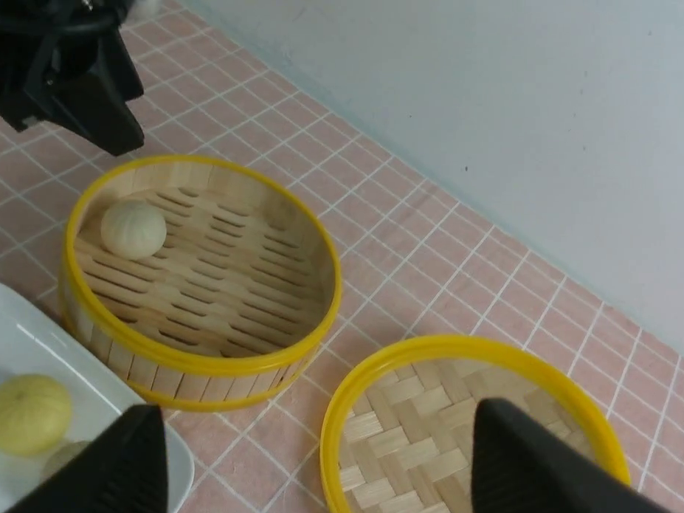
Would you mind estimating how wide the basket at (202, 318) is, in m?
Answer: 0.226 m.
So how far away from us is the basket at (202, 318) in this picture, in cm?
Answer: 53.6 cm.
